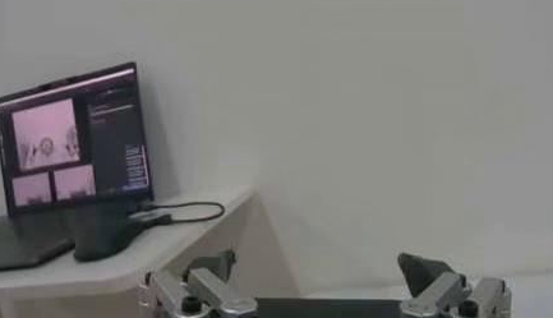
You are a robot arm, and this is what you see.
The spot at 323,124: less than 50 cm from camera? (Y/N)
N

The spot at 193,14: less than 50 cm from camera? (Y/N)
N

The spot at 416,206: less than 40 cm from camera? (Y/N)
N

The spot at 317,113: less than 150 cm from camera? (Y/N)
Y

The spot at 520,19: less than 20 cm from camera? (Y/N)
N

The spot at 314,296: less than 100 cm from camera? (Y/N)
Y

